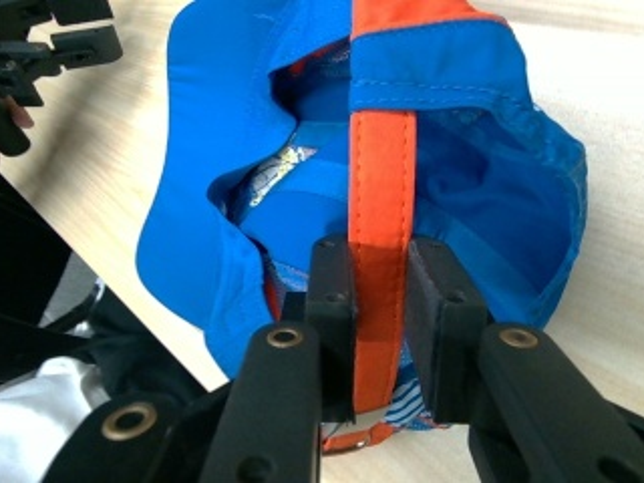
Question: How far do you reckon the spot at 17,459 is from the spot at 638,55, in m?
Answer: roughly 0.357m

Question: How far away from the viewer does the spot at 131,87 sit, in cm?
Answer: roughly 33.5cm

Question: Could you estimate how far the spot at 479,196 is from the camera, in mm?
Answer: roughly 144mm

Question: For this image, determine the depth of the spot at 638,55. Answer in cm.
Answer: roughly 14.4cm

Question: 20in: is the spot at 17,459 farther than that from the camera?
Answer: no

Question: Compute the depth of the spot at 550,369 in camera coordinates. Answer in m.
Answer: roughly 0.062m

